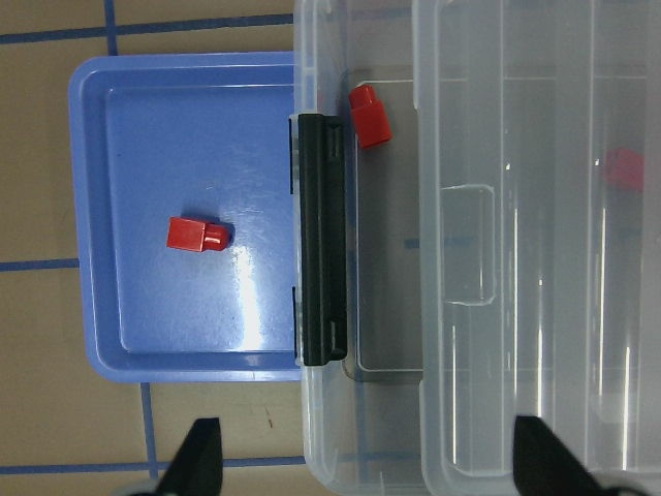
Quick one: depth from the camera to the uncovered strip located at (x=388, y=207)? 50.3 centimeters.
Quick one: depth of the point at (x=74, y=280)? 52.3 centimeters.
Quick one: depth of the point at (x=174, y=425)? 53.7 centimeters.
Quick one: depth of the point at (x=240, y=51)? 49.6 centimeters.
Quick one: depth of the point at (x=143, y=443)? 54.1 centimeters.
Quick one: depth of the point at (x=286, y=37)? 49.3 centimeters.
